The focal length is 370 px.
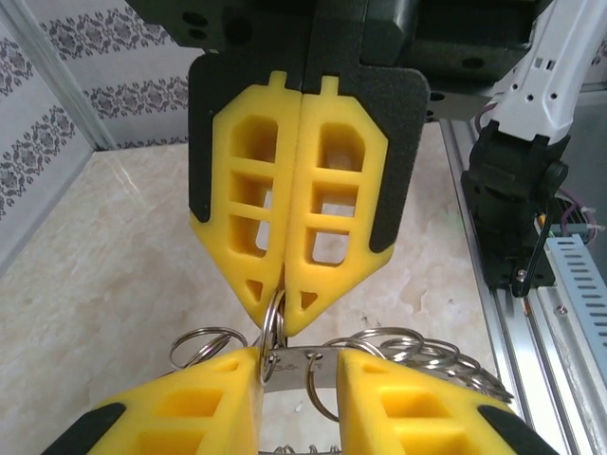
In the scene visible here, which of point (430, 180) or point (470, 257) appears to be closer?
point (470, 257)

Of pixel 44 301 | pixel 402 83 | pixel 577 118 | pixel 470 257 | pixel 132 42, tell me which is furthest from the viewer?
pixel 132 42

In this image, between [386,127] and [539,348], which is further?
[539,348]

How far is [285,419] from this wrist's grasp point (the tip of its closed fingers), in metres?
0.320

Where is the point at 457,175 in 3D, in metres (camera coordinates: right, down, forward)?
(0.239, -0.082, 0.554)

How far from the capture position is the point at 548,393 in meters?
0.344

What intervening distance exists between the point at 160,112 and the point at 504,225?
690mm

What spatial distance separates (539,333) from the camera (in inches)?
15.02

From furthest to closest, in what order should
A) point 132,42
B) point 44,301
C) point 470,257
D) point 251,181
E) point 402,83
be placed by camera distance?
point 132,42 > point 44,301 > point 470,257 > point 251,181 > point 402,83

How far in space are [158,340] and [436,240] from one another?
1.229 ft

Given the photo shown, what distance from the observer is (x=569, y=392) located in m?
0.342

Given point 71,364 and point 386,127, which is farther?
point 71,364

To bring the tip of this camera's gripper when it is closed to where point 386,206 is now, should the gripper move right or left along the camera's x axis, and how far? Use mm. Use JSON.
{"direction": "right", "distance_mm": 20}

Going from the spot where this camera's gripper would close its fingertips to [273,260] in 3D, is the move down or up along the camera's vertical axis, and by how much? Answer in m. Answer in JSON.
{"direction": "up", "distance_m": 0.027}

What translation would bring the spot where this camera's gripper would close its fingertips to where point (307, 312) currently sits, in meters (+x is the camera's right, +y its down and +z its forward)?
(0.002, -0.013, 0.005)

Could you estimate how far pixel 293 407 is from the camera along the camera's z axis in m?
0.379

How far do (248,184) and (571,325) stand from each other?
16.52 inches

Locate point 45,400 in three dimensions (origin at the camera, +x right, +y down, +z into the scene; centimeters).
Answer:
(-29.7, 20.0, 43.5)

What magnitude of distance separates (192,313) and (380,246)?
430 millimetres

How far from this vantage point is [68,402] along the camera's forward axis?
42.7 cm

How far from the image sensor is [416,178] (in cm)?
56.6

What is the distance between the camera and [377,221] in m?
0.089

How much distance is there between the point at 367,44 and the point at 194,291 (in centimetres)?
46.6

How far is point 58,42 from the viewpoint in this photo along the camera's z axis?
705 millimetres

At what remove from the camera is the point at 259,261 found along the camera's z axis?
0.318 feet

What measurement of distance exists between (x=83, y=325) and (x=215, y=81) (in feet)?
1.697

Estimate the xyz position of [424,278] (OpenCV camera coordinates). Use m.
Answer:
(0.154, 0.057, 0.450)
